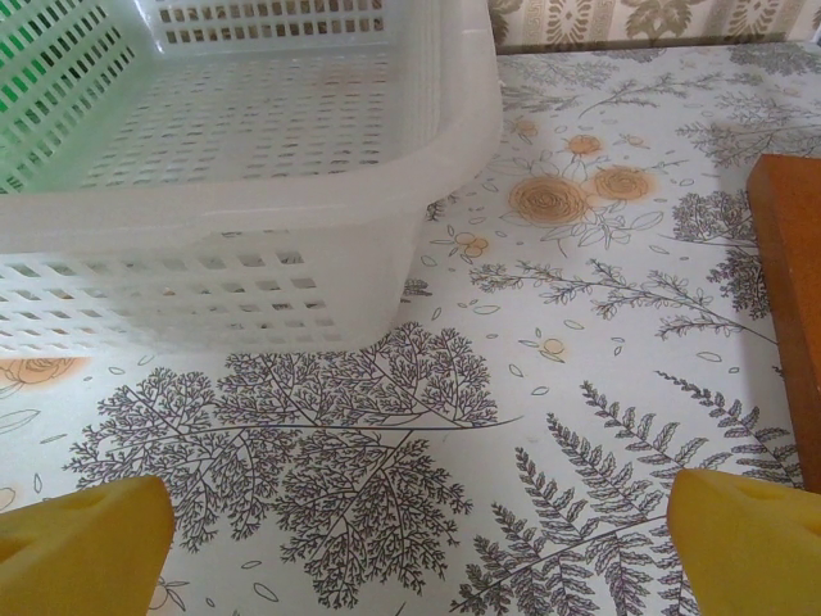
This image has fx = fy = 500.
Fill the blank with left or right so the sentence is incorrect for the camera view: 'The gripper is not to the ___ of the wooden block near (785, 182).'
Left.
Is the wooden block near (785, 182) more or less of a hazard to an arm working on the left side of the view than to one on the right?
Less.
